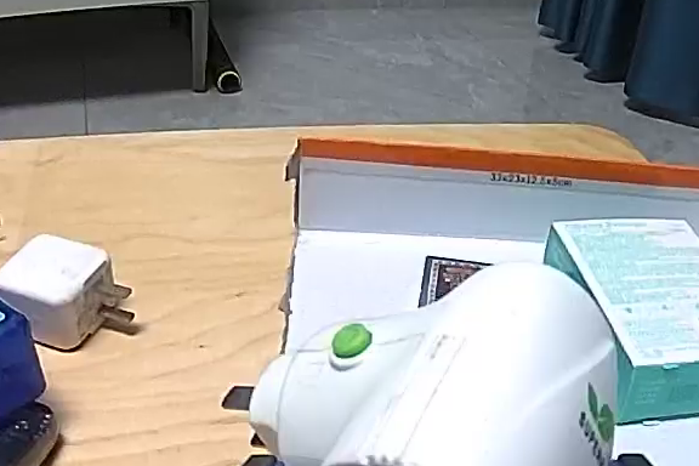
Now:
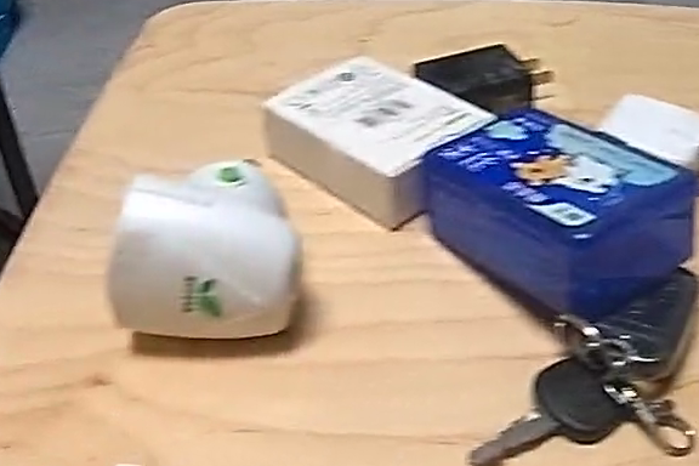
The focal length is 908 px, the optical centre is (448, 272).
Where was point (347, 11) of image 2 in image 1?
out of view
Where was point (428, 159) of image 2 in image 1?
out of view
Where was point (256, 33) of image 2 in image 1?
out of view
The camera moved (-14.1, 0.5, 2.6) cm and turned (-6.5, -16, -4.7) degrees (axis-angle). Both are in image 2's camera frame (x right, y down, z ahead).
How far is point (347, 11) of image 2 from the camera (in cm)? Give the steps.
In image 1: out of view, so can't triangulate
Estimated depth ≈ 47.9 cm
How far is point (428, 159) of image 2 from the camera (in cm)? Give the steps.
In image 1: out of view, so can't triangulate
Estimated depth ≈ 32.3 cm
